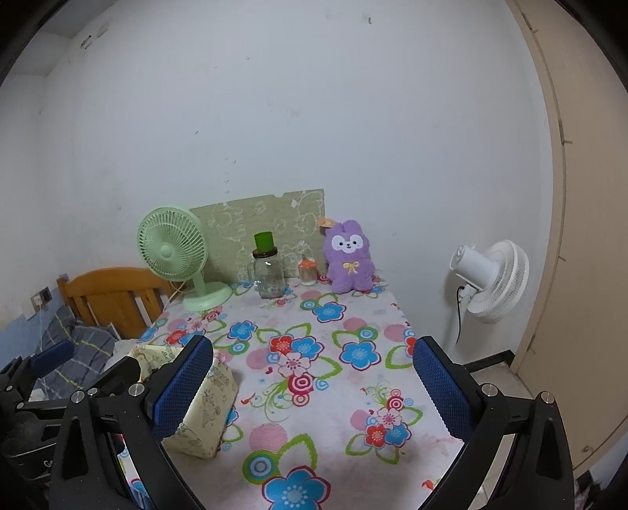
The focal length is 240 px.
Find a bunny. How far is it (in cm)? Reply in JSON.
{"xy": [349, 256], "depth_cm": 67.9}
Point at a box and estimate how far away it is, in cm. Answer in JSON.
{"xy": [204, 408], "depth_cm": 26.6}
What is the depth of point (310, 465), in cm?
24.7
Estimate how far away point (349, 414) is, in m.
0.32
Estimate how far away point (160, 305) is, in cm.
86.9
